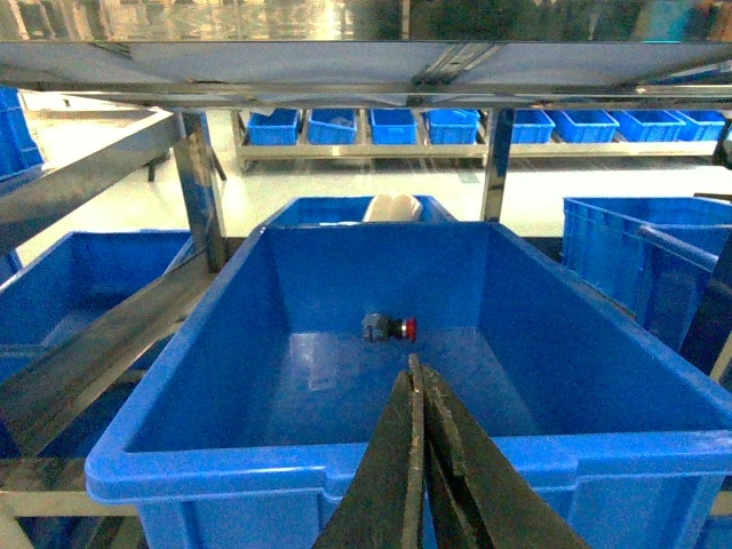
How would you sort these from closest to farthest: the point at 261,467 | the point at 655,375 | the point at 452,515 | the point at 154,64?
the point at 452,515 → the point at 261,467 → the point at 655,375 → the point at 154,64

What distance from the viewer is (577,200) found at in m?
1.067

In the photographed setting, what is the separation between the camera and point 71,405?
1.825 ft

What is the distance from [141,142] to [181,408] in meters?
0.660

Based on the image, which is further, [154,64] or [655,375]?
[154,64]

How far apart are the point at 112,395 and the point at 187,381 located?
41.6 centimetres

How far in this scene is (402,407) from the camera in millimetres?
84

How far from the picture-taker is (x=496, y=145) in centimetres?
97.3

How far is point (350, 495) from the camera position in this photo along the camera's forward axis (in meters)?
0.066

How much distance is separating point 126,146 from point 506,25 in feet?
2.336

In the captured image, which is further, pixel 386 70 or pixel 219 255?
pixel 219 255

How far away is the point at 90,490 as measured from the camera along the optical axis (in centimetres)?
21.0

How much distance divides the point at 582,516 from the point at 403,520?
0.238 metres

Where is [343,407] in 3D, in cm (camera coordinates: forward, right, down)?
(54.3, -4.0, 14.6)

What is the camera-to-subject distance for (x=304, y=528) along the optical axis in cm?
23.9

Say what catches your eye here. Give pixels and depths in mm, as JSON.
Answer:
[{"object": "bin", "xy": [320, 469], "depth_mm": 211}, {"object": "red button", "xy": [392, 329], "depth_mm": 679}]

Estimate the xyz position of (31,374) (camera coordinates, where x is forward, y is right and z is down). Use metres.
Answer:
(0.505, -0.382, 0.100)

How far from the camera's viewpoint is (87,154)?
63.7 centimetres
